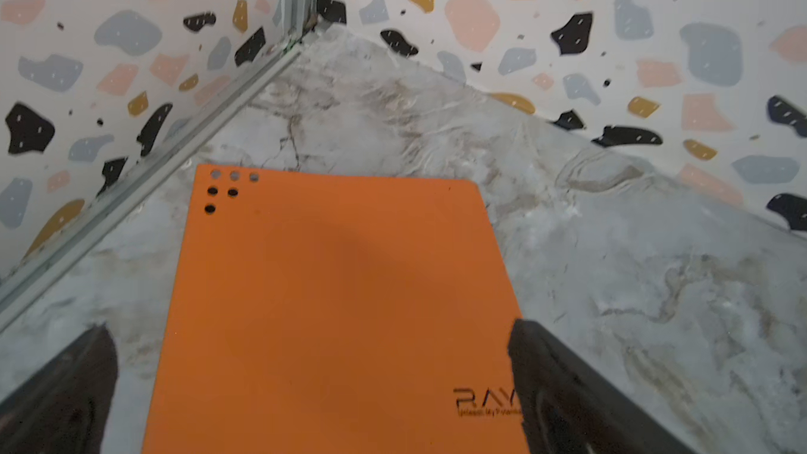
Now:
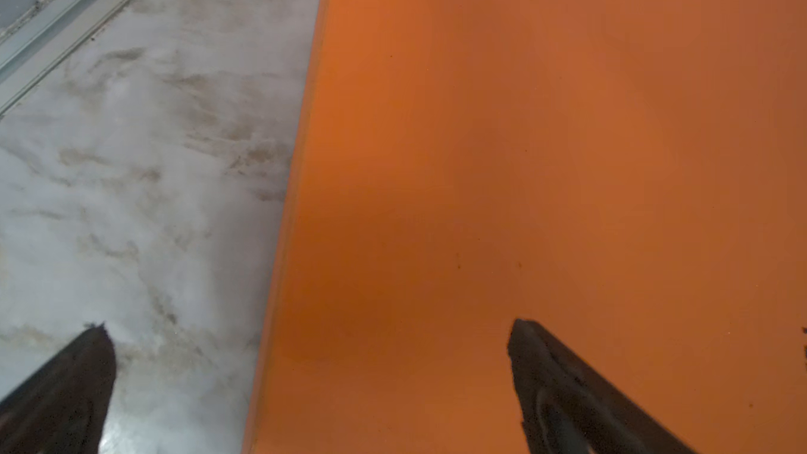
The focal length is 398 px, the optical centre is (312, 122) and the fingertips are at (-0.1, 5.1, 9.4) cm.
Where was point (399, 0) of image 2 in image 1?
[220, 246]
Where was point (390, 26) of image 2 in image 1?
[215, 260]
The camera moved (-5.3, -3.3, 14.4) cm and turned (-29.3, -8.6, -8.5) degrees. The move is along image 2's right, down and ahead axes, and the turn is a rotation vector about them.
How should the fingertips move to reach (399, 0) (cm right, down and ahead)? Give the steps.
In image 1: (220, 246)
Lens distortion: small
Corrected for the turn = (220, 246) rotated by (29.3, 8.6, 8.5) degrees = (282, 27)
Shift in x = 282 - 399 = -117 px
Pixels from centre = 282 - 312 = -30 px
Depth = (focal length * move right - pixels from centre * move ahead) / shift = (398 * (-5.3) - (-30) * 14.4) / (-117) = (-2109.4 - (-432)) / (-117) = -1677.4 / (-117) = 14.3 cm
Right of the camera ≈ 3.1 cm
Down from the camera ≈ -4.1 cm
From the fingertips = (right, down, depth) - fingertips = (3.1, -4.1, 14.3) - (-0.1, 5.1, 9.4) = (3.2, -9.2, 4.9) cm
Between the fingers? no
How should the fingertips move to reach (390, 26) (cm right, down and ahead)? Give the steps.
In image 1: (215, 260)
Lens distortion: small
Corrected for the turn = (215, 260) rotated by (29.3, 8.6, 8.5) degrees = (276, 40)
Shift in x = 276 - 390 = -114 px
Pixels from centre = 276 - 312 = -36 px
Depth = (focal length * move right - pixels from centre * move ahead) / shift = (398 * (-5.3) - (-36) * 14.4) / (-114) = (-2109.4 - (-518.4)) / (-114) = -1591 / (-114) = 14.0 cm
Right of the camera ≈ 2.7 cm
Down from the camera ≈ -3.1 cm
From the fingertips = (right, down, depth) - fingertips = (2.7, -3.1, 14.0) - (-0.1, 5.1, 9.4) = (2.8, -8.2, 4.6) cm
Between the fingers? no
